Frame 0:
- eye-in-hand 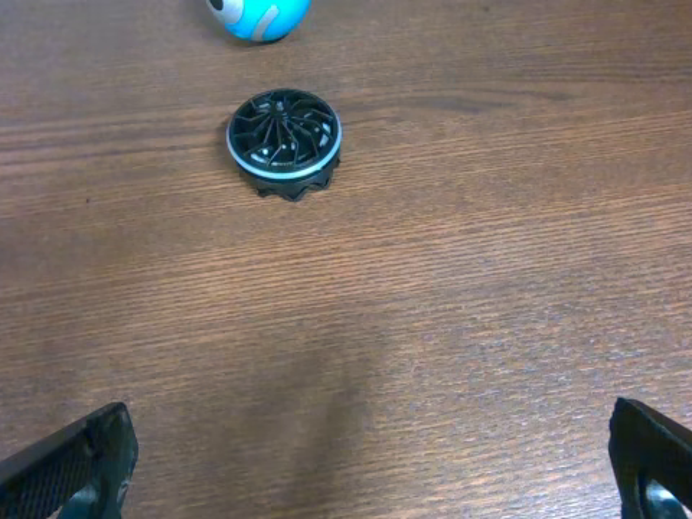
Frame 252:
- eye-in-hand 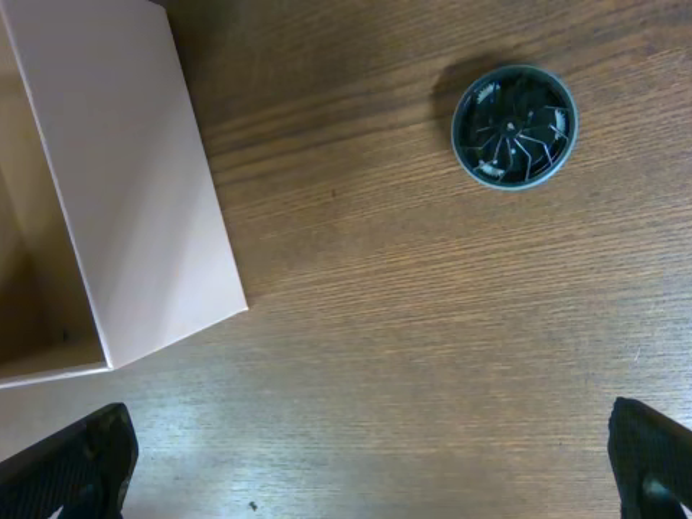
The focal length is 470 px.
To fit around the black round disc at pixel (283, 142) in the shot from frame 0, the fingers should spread 5.4 cm.
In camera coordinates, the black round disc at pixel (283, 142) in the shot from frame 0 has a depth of 20.9 cm.
